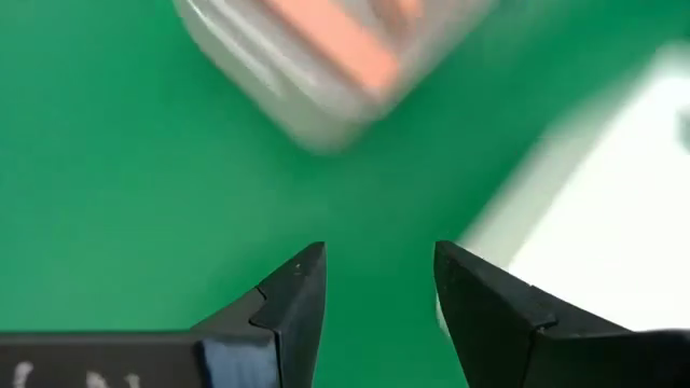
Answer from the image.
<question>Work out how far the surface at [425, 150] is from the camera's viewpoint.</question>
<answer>23.5 cm</answer>
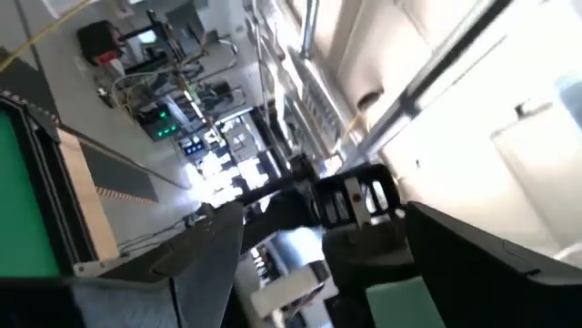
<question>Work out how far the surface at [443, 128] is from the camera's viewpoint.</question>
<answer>275.9 cm</answer>
